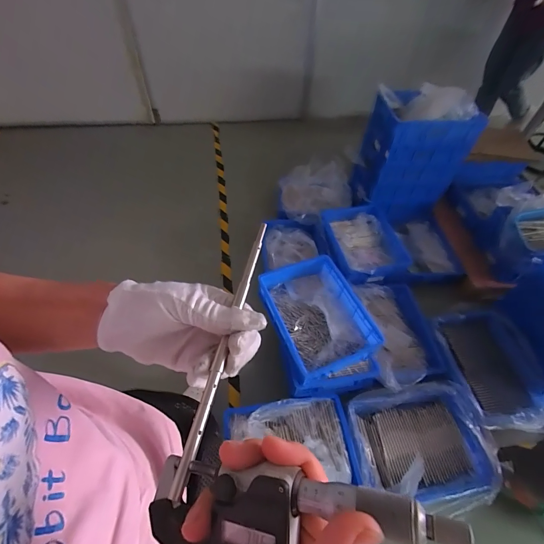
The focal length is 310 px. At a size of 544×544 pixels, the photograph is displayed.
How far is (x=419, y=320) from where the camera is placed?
1266mm

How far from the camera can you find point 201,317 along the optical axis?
0.223 meters

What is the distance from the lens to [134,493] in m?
0.274

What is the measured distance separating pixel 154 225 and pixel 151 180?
0.327 metres

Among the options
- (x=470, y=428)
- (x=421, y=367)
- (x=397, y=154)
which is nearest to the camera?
(x=470, y=428)

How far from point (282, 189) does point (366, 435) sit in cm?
124.7

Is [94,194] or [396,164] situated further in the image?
[94,194]

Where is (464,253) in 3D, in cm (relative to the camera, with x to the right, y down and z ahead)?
(91.6, -8.8, 148.6)

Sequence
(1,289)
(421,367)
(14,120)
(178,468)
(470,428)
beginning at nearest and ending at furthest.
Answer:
(178,468) → (1,289) → (470,428) → (421,367) → (14,120)

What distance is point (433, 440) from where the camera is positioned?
1032 millimetres

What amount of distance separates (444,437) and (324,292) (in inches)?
24.20

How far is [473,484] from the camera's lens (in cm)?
93.9

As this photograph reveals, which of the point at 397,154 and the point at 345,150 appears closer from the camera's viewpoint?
the point at 397,154

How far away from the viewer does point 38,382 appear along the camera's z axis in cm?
23.6

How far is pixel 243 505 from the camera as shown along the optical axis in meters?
0.156

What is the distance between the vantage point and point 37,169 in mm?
1852

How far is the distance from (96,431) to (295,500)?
0.662 feet

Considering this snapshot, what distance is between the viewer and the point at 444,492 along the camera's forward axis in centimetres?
92.0

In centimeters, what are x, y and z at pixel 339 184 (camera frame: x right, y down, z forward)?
(36.1, -47.0, 167.5)

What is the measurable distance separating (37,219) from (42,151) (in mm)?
413

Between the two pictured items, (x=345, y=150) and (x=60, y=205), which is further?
(x=60, y=205)

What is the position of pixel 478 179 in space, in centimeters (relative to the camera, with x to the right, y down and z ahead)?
(97.0, -43.6, 146.7)

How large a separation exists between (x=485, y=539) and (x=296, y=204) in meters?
1.379
